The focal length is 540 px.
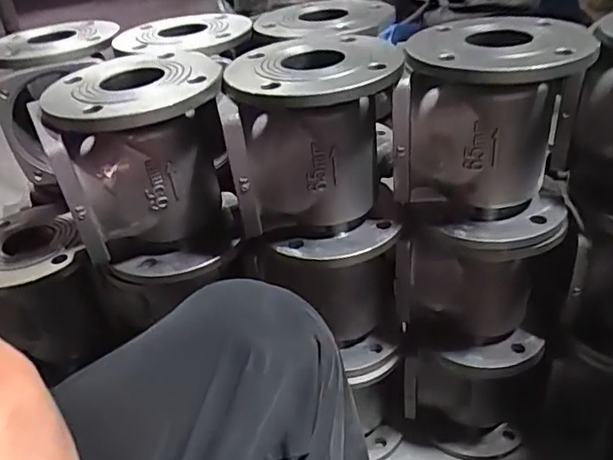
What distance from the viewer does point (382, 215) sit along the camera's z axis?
67.3cm

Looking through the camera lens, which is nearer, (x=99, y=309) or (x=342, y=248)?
(x=342, y=248)

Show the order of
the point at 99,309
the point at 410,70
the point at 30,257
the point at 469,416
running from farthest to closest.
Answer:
the point at 469,416
the point at 99,309
the point at 30,257
the point at 410,70

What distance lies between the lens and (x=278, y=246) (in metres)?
0.621

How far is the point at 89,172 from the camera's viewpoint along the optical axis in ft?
1.746

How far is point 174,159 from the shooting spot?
58.7 cm

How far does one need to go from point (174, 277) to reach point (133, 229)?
69mm

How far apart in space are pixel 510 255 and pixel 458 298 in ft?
0.393

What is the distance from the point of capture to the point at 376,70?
576 mm

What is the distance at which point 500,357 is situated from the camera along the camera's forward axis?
0.732 m

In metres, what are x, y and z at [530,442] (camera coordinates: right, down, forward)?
(0.342, 0.325, 0.825)

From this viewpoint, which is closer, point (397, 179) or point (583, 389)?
point (397, 179)

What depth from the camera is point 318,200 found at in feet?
1.968

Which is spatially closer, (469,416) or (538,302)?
(538,302)

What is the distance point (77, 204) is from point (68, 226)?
25.9 cm

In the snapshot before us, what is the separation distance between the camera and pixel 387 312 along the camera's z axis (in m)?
0.765

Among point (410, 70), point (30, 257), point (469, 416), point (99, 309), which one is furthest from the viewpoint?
point (469, 416)

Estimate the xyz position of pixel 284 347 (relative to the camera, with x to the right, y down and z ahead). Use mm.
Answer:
(-15, 83, 384)

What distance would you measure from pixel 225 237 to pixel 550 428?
0.558 metres

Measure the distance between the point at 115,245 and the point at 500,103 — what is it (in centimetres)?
44.2

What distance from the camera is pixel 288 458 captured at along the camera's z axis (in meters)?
0.385

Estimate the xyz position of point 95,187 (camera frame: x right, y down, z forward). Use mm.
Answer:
(-212, -43, 543)

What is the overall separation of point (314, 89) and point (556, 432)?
0.624 meters
